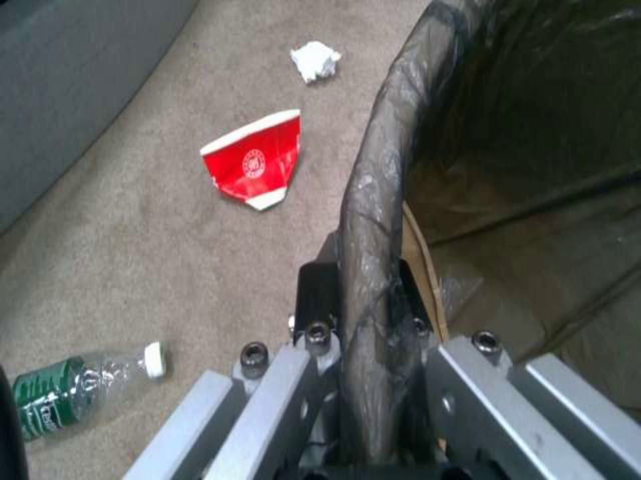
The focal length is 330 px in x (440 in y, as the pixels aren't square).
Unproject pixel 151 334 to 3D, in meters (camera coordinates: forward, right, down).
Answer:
(0.451, -0.236, 0.094)

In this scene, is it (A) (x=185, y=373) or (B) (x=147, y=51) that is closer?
(A) (x=185, y=373)

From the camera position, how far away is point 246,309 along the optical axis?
46.7cm

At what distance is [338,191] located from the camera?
55.2cm

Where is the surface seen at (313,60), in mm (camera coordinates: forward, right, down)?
(675, -15, -289)

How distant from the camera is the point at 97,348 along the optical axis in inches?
17.33

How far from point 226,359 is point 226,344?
0.016m

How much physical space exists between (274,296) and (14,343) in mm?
354

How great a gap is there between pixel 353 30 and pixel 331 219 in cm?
42.4

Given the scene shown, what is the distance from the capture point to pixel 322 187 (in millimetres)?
557

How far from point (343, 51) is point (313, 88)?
12.1 centimetres

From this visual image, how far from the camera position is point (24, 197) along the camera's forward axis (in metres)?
0.497

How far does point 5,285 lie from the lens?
0.468 m

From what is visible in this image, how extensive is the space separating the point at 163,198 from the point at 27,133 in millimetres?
191

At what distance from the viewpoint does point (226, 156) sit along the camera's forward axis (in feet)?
1.642

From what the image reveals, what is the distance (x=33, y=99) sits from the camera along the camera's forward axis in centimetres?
45.6

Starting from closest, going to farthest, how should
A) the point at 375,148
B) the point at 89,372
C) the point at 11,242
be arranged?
the point at 375,148 → the point at 89,372 → the point at 11,242

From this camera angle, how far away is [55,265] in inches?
19.19

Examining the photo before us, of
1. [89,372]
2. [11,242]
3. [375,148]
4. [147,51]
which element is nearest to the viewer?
[375,148]

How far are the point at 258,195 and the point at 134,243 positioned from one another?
0.202 meters

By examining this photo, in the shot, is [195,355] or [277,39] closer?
[195,355]

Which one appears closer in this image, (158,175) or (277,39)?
(158,175)

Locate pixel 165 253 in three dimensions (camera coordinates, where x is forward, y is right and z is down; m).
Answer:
(0.502, -0.241, 0.010)
